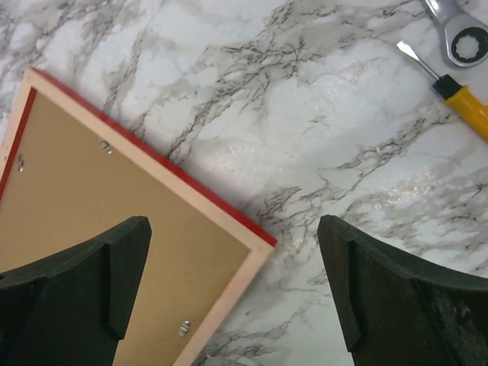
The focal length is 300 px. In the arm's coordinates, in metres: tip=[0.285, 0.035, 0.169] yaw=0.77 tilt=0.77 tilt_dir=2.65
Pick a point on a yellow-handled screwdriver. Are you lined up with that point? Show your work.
Yellow-handled screwdriver: at (456, 94)
Going straight down, the gripper lands at: (284, 182)
Gap right in the image ~ 0.138 m
Gap up in the image ~ 0.075 m
Image right, in the arm's axes = (cos(yaw), sin(yaw)) = (cos(0.77), sin(0.77)) = (0.718, 0.696)
Image up, in the arm's axes = (-sin(yaw), cos(yaw)) = (-0.696, 0.718)
Move = gap right * image right + gap up * image up = 0.138 * (0.718, 0.696) + 0.075 * (-0.696, 0.718) = (0.047, 0.150) m
Goal = tip + move = (0.285, 0.035) + (0.047, 0.150) = (0.332, 0.185) m
Length of the move = sqrt(0.047**2 + 0.150**2) = 0.157 m
Lined up (within 0.02 m)? 0.157 >= 0.02, so no
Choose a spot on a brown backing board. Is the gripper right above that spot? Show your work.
Brown backing board: at (73, 191)
Going straight down, the gripper lands at: (284, 182)
Gap right in the image ~ -0.253 m
Gap up in the image ~ -0.017 m
Image right, in the arm's axes = (cos(yaw), sin(yaw)) = (cos(0.77), sin(0.77)) = (0.718, 0.696)
Image up, in the arm's axes = (-sin(yaw), cos(yaw)) = (-0.696, 0.718)
Move = gap right * image right + gap up * image up = -0.253 * (0.718, 0.696) + (-0.017) * (-0.696, 0.718) = (-0.170, -0.188) m
Goal = tip + move = (0.285, 0.035) + (-0.170, -0.188) = (0.115, -0.153) m
Length of the move = sqrt((-0.170)**2 + (-0.188)**2) = 0.253 m
Lined up (within 0.02 m)? 0.253 >= 0.02, so no
